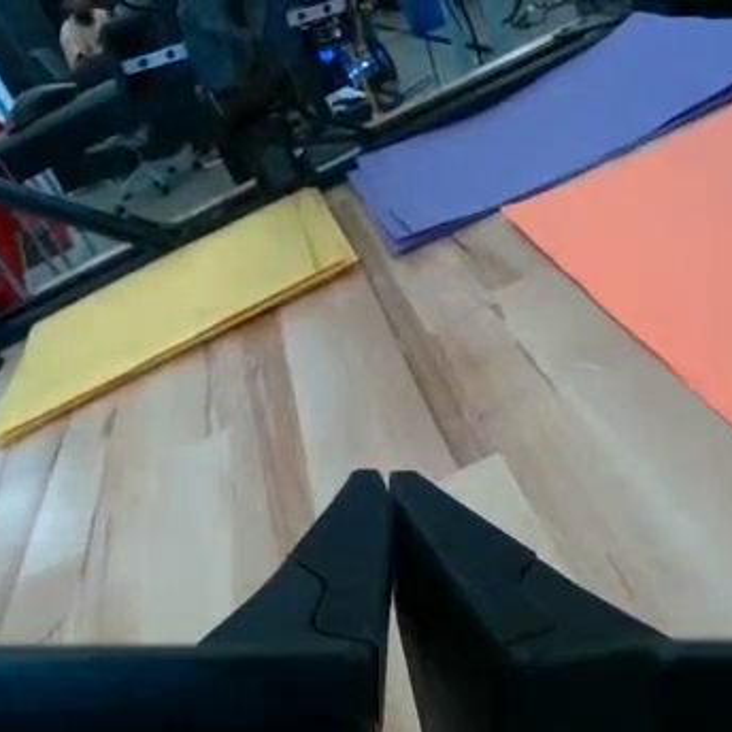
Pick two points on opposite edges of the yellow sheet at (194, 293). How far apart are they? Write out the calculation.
Real size ~ 32.6 cm
Opposite edges: (7, 390), (335, 222)
Apparent size = sqrt((335 - 7)**2 + (390 - 222)**2) = 369 px
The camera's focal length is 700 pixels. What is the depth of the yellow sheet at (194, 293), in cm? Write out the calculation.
Distance = focal length * real size / apparent size = 700 * 32.6 / 369 = 61.8 cm
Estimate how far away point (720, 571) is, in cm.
22.1
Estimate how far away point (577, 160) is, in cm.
50.7
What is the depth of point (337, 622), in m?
0.061
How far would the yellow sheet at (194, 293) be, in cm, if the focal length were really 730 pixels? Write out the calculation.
Distance = focal length * real size / apparent size = 730 * 32.6 / 369 = 64.5 cm
